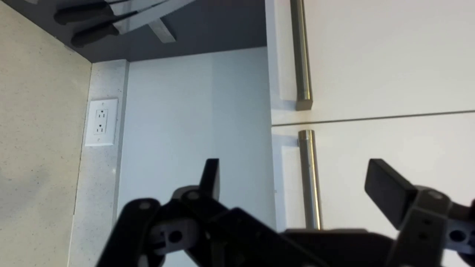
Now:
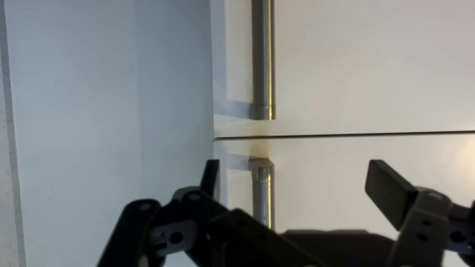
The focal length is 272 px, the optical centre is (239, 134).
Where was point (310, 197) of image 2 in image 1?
[350, 167]
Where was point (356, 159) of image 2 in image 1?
[385, 136]
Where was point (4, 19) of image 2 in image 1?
[126, 94]
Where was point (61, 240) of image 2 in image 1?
out of view
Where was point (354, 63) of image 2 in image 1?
[371, 67]
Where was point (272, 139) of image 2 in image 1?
[314, 124]
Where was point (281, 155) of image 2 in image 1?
[322, 135]
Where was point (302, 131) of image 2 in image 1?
[337, 117]
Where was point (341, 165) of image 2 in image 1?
[373, 141]
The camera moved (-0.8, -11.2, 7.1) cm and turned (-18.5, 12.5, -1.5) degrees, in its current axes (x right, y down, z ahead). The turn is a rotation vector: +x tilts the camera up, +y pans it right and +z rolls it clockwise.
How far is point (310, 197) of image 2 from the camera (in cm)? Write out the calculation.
Same point in image 1: (350, 167)
Lens distortion: small
Corrected for the turn = (350, 167) rotated by (18.5, -12.5, 1.5) degrees = (286, 81)
Shift in y = 81 - 197 = -116 px
Pixels from centre = 81 - 134 = -53 px
Depth = (focal length * move down - pixels from centre * move ahead) / shift = (272 * (-11.2) - (-53) * 7.1) / (-116) = (-3046.4 - (-376.3)) / (-116) = -2670.1 / (-116) = 23.0 cm
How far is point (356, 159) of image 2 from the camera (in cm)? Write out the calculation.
Same point in image 1: (385, 136)
Lens distortion: small
Corrected for the turn = (385, 136) rotated by (18.5, -12.5, 1.5) degrees = (321, 52)
Shift in y = 52 - 159 = -107 px
Pixels from centre = 52 - 134 = -82 px
Depth = (focal length * move down - pixels from centre * move ahead) / shift = (272 * (-11.2) - (-82) * 7.1) / (-107) = (-3046.4 - (-582.2)) / (-107) = -2464.2 / (-107) = 23.0 cm
